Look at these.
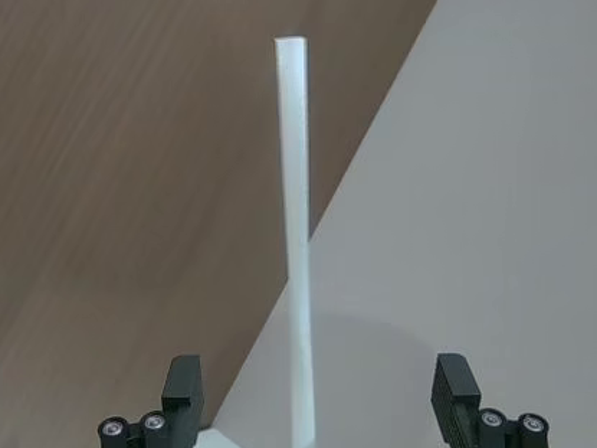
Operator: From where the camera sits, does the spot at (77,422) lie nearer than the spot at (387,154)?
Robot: yes
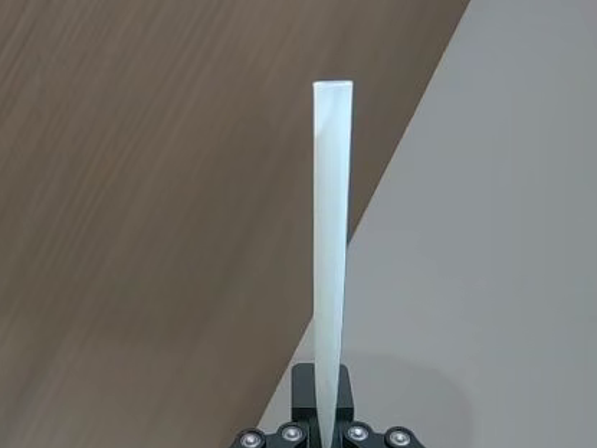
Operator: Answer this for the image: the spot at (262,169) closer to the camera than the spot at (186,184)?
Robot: no
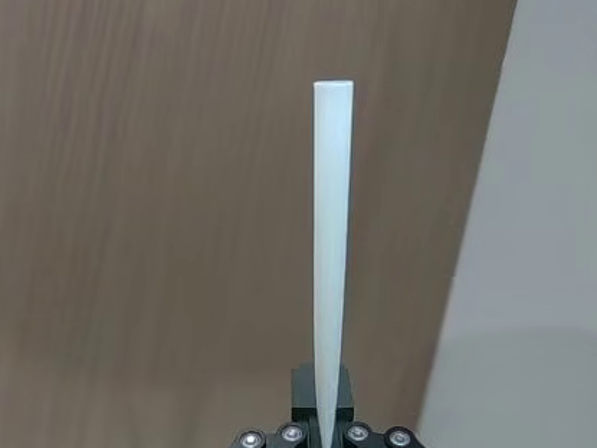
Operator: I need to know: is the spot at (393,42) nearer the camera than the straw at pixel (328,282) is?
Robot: no
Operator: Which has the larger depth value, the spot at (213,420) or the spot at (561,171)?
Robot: the spot at (561,171)
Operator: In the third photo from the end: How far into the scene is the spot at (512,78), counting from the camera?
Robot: 58.5 cm
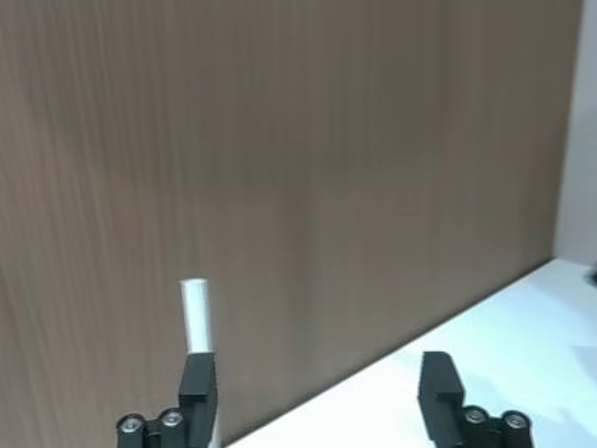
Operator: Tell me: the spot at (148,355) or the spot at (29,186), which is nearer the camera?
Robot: the spot at (29,186)
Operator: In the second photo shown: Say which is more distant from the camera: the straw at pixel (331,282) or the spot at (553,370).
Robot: the spot at (553,370)
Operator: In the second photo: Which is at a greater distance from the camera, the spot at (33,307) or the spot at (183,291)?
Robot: the spot at (183,291)
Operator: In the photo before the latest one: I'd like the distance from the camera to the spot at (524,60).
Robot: 62.3 cm
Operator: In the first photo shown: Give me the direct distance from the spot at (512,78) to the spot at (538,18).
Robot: 6.2 cm
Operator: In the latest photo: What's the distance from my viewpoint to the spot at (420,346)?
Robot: 54.5 cm
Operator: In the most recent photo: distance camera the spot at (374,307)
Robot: 50.0 cm
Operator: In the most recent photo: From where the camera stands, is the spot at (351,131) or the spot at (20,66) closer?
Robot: the spot at (20,66)
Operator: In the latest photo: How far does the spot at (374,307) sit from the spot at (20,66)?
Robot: 33.9 cm
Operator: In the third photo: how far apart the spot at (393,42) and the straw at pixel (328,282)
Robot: 42.3 cm
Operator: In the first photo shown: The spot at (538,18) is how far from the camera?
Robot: 57.6 cm
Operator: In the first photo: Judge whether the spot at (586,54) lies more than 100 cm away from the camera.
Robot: no
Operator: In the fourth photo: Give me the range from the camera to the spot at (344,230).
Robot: 44.7 cm
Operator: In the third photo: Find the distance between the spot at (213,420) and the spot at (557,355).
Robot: 36.7 cm
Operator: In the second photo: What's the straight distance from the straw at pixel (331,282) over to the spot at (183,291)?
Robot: 34.8 cm
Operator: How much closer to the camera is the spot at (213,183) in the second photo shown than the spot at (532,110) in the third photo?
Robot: 16.7 cm
